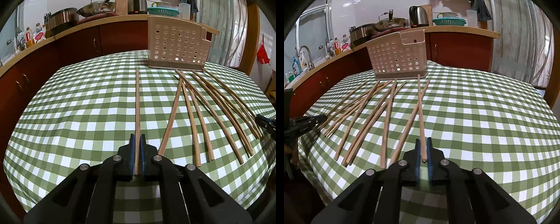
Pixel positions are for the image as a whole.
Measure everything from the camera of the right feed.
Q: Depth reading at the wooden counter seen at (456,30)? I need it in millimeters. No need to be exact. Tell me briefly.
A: Depth: 408 millimetres.
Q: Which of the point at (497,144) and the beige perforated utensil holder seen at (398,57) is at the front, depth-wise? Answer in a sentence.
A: The point at (497,144) sits closer.
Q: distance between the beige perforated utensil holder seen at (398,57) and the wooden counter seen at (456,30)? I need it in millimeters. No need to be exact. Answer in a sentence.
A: It's about 420 millimetres.
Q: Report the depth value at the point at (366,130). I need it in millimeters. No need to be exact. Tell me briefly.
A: Roughly 155 millimetres from the viewpoint.
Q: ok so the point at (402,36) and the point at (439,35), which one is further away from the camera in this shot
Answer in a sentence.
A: The point at (439,35) is farther.
